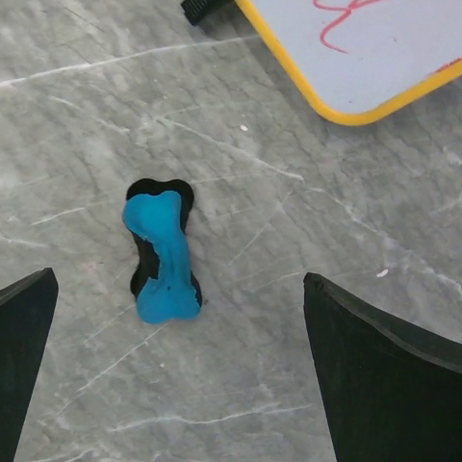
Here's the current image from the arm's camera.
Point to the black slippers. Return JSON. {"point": null}
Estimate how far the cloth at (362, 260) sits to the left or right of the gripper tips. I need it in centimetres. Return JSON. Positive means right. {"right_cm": null}
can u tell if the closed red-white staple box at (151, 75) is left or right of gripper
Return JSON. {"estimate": null}
Locate a small blue-and-black eraser with one point. Return JSON. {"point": [163, 255]}
